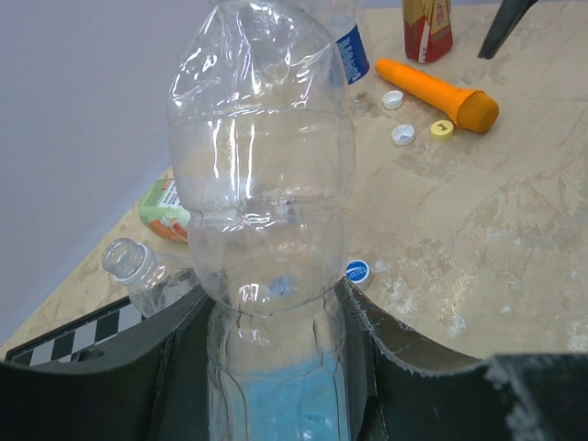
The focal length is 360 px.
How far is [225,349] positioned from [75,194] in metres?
0.62

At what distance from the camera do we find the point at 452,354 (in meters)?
0.07

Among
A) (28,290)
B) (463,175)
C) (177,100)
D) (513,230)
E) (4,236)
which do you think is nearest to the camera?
(177,100)

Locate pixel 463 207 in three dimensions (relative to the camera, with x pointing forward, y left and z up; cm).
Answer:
(40.9, -18.8, 1.9)

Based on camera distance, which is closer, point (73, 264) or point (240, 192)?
point (240, 192)

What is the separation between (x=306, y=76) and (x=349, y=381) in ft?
0.28

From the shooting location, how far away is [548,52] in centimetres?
50.0

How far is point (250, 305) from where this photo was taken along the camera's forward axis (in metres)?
0.09

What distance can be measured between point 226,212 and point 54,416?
51mm

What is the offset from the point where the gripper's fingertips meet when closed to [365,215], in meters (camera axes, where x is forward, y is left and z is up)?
(0.303, -0.090, 0.034)

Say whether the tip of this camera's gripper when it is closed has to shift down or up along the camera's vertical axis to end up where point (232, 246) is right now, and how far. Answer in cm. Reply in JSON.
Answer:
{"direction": "up", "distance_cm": 1.9}

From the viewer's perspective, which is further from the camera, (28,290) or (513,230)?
(28,290)

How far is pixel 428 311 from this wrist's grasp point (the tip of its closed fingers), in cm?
25.7

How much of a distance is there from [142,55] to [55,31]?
0.13 metres

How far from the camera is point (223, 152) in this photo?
8.6 cm

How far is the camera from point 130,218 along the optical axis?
0.63 meters

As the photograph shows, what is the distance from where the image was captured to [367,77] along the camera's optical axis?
52.3 centimetres

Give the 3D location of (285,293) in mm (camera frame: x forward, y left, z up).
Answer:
(91, 4, -18)

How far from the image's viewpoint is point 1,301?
1.846 ft

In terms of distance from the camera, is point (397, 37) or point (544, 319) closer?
point (544, 319)

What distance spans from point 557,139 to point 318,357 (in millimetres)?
457

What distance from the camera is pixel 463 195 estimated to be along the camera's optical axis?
418mm

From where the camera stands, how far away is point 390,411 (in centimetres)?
6.0

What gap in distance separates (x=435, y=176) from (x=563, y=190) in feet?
0.44

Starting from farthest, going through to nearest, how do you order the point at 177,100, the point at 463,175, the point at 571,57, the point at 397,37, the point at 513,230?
the point at 397,37, the point at 571,57, the point at 463,175, the point at 513,230, the point at 177,100

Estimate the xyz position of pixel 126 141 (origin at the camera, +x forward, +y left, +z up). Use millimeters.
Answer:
(632, 308, 146)

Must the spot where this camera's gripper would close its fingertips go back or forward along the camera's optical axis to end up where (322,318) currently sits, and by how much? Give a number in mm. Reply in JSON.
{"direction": "back", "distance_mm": 50}
